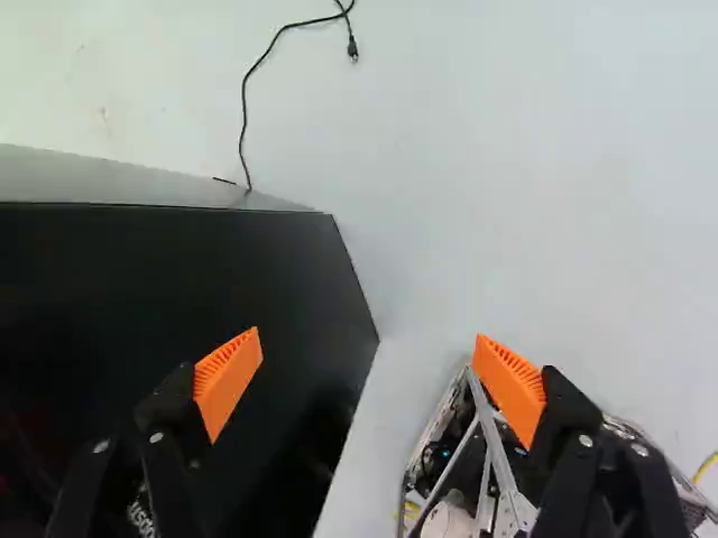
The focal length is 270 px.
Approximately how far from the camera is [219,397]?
0.130 metres

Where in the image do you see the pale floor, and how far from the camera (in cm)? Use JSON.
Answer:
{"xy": [582, 169], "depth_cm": 72.1}

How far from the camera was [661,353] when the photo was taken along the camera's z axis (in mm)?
762

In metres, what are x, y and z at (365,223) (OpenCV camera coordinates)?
(-0.014, -0.187, 0.868)

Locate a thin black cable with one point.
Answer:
(244, 117)

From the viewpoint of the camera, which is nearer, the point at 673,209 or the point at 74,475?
the point at 74,475

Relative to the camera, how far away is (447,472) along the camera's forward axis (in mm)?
624

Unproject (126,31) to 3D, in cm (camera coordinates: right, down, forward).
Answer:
(-85.5, -88.1, 89.3)

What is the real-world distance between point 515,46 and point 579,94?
211 mm

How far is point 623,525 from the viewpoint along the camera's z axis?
9.0cm

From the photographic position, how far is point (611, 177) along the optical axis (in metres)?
0.711

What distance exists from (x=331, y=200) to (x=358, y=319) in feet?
1.303

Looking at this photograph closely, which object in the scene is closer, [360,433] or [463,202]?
[463,202]

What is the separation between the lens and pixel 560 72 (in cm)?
68.7

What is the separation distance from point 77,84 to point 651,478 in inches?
67.52

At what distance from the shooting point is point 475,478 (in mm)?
597

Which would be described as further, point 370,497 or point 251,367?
point 370,497

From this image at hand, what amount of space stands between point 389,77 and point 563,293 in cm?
80.9

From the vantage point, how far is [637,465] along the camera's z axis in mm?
92
